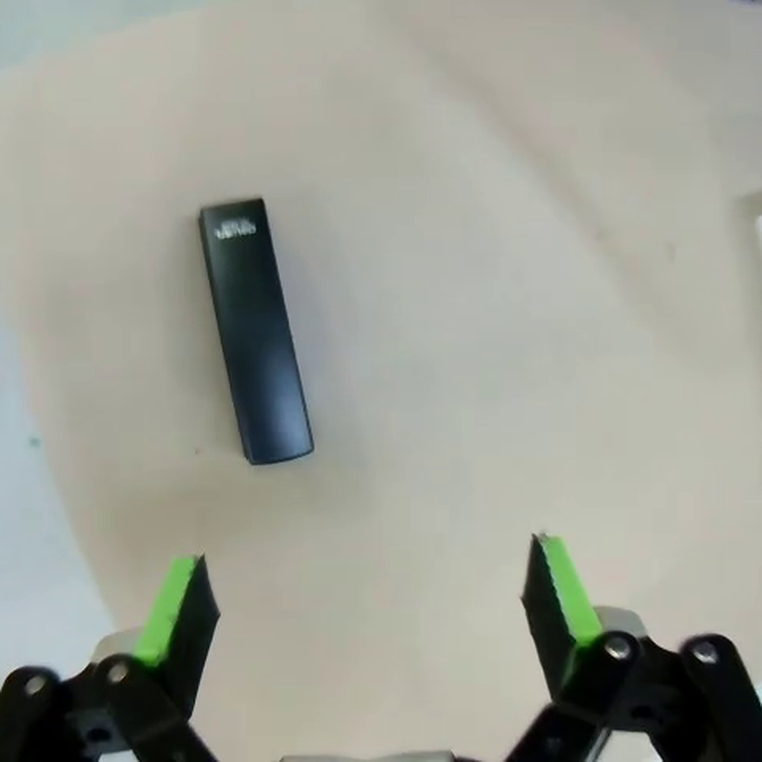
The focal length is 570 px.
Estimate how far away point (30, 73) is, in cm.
23.4
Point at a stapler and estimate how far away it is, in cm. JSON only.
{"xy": [256, 330], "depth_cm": 23.0}
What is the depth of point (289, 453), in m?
0.232
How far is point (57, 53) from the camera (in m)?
0.236
